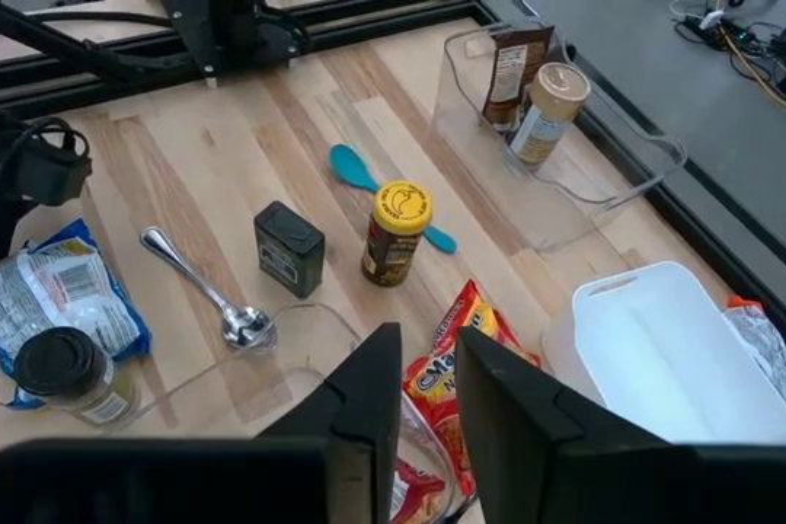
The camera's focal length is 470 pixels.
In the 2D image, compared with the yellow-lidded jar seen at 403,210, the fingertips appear lower.
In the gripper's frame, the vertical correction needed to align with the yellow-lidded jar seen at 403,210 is 4 centimeters down.
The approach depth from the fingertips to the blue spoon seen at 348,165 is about 44 centimeters.
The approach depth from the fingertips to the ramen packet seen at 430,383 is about 22 centimeters.
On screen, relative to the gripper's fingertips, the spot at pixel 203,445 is lower.
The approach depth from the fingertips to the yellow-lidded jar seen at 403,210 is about 28 centimeters.
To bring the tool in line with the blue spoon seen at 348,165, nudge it left.
